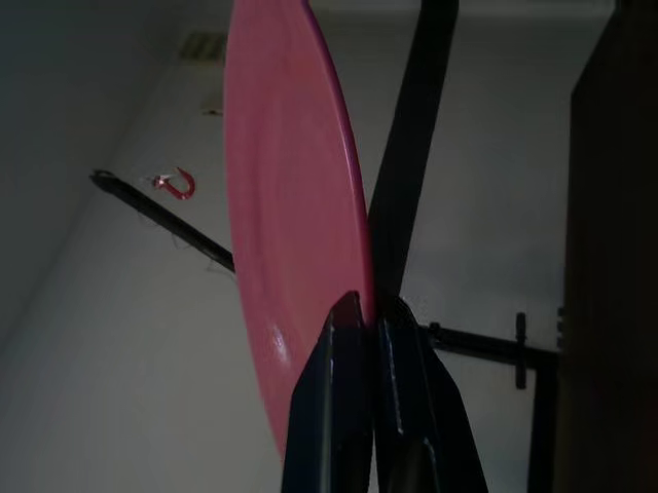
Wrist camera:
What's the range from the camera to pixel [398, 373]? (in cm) 7.4 cm
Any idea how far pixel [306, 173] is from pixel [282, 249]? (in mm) 54 mm
